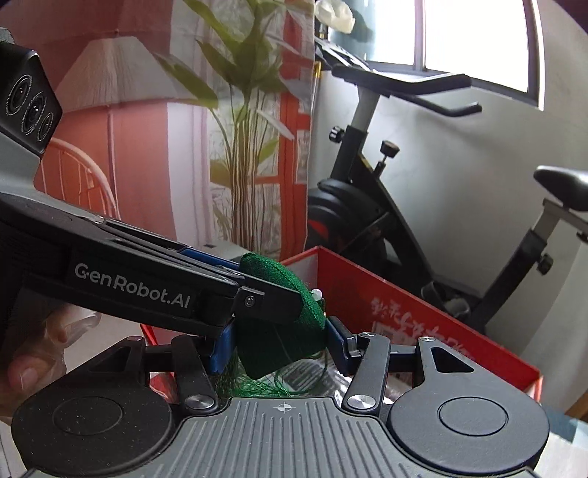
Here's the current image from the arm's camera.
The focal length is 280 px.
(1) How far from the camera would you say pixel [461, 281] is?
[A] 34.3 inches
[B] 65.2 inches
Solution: A
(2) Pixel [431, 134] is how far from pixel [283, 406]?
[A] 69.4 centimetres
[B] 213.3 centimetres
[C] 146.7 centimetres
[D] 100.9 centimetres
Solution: D
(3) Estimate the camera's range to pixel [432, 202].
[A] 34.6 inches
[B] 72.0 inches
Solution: A
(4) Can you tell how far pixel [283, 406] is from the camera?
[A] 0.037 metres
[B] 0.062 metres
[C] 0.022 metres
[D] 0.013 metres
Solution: B
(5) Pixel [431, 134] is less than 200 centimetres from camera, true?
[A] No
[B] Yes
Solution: B
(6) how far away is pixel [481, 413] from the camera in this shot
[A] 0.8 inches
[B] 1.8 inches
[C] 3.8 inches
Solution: B
